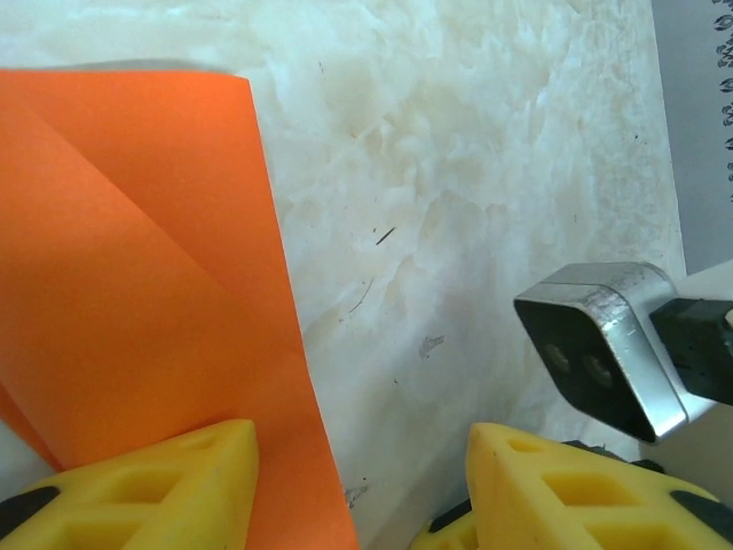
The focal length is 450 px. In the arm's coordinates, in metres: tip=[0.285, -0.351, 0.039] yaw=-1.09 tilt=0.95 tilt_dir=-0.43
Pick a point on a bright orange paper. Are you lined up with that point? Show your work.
Bright orange paper: pixel (149, 321)
Where the gripper would land if lowered straight down: (300, 426)
Error right in the image ≈ -0.035 m
Error up in the image ≈ 0.026 m
Image right, in the arm's axes = (cos(yaw), sin(yaw)) = (cos(-1.09), sin(-1.09)) = (0.462, -0.887)
Image up, in the arm's axes = (-sin(yaw), cos(yaw)) = (0.887, 0.462)
Move = error right · image right + error up · image up = -0.035 · (0.462, -0.887) + 0.026 · (0.887, 0.462) = (0.007, 0.043) m
Goal = tip + move = (0.285, -0.351) + (0.007, 0.043) = (0.292, -0.308) m
Length of the move = √(0.007² + 0.043²) = 0.044 m
Lined up (within 0.02 m)? 0.044 ≥ 0.02, so no
